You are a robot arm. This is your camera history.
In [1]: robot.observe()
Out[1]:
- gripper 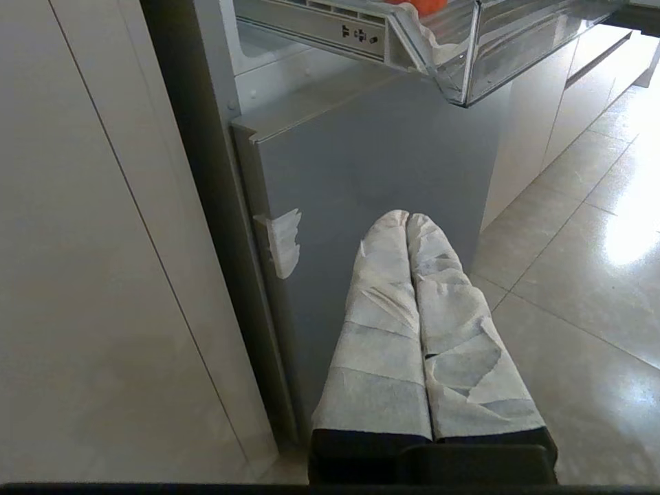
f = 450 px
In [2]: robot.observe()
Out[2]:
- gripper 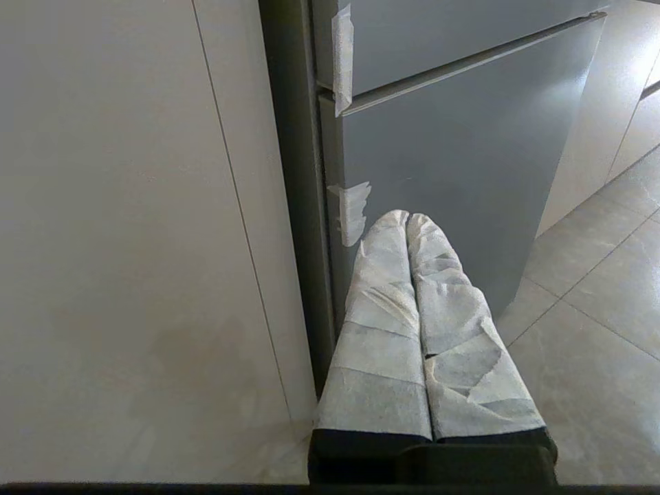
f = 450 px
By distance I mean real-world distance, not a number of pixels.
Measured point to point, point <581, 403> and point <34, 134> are 113.2 cm apart.
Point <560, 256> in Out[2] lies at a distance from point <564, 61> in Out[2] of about 72.3 cm.
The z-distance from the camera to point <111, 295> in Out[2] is 51.9 cm.
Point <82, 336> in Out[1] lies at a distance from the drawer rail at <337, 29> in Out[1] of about 41.0 cm.
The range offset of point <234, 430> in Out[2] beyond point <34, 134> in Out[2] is 44.1 cm.
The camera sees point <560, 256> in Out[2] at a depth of 134.1 cm.
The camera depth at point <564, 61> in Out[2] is 79.3 cm.
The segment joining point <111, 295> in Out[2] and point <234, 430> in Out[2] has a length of 43.1 cm.
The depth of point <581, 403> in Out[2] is 99.8 cm.
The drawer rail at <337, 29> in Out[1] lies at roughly 40.3 cm from the camera.
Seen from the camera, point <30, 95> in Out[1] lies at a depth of 36.9 cm.
